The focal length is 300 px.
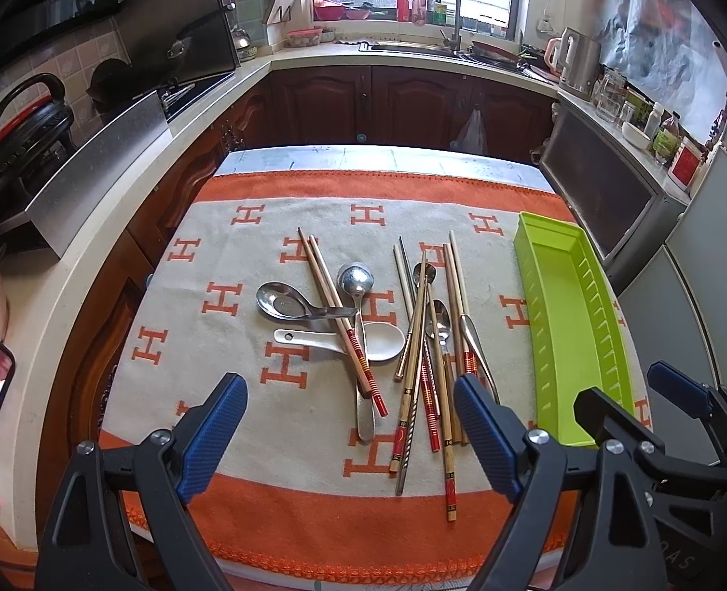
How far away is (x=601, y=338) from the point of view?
10.93 inches

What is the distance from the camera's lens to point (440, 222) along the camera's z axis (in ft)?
1.299

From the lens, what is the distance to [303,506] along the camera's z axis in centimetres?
20.0

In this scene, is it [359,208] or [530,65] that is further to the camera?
[530,65]

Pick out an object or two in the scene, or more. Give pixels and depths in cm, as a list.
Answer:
- glossy white ceramic soup spoon (379, 343): 28.9 cm
- woven beige cloth (244, 258): 35.2 cm

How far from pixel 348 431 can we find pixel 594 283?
13.97 inches

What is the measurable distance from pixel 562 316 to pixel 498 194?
0.238 metres

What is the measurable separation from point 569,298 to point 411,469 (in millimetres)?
294

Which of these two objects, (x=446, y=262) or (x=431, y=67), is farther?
(x=431, y=67)

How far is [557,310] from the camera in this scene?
1.034 ft

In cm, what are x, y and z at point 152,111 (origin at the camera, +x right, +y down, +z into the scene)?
(-38.2, -33.6, 35.9)

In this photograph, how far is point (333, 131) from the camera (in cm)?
99.3

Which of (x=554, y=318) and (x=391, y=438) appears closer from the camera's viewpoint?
(x=391, y=438)

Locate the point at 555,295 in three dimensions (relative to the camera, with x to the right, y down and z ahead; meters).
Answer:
(0.252, 0.001, 0.329)

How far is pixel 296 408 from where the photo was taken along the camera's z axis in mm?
253

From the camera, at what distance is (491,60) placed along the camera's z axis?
0.850 m

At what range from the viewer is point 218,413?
8.8cm

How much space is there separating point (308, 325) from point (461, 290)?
176 millimetres
